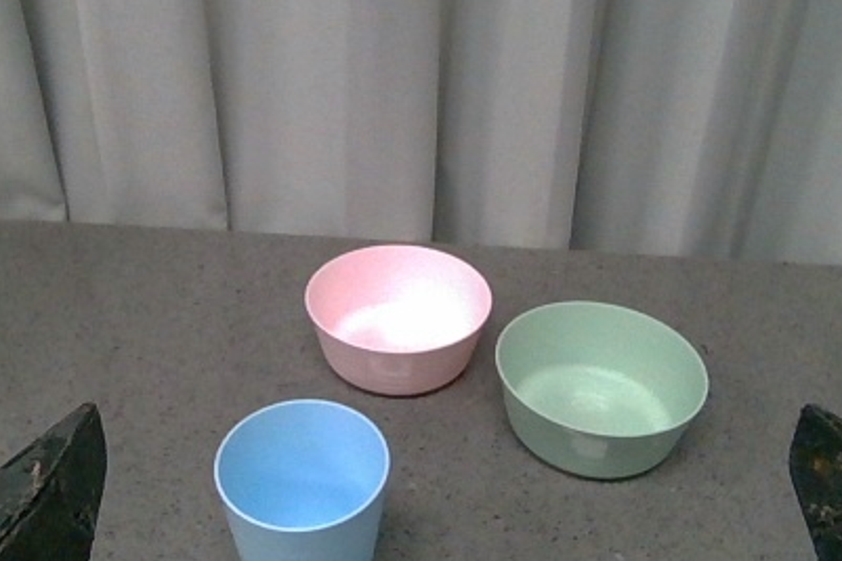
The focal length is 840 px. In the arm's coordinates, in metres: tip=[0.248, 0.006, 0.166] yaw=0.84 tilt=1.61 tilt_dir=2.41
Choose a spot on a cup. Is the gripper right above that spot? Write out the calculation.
Cup: at (303, 469)
Going straight down, the gripper lands: below the picture
Error right in the picture ≈ -0.043 m
Error up in the picture ≈ 0.233 m
Picture right, in the arm's axes = (cos(yaw), sin(yaw)) = (cos(0.84), sin(0.84)) = (0.667, 0.745)
Picture up, in the arm's axes = (-sin(yaw), cos(yaw)) = (-0.745, 0.667)
Move = error right × picture right + error up × picture up = -0.043 × (0.667, 0.745) + 0.233 × (-0.745, 0.667) = (-0.202, 0.123) m
Target = tip + move = (0.248, 0.006) + (-0.202, 0.123) = (0.046, 0.129) m
Length of the move = √((-0.202)² + 0.123²) = 0.237 m
Lined up (within 0.02 m)? 0.237 ≥ 0.02, so no
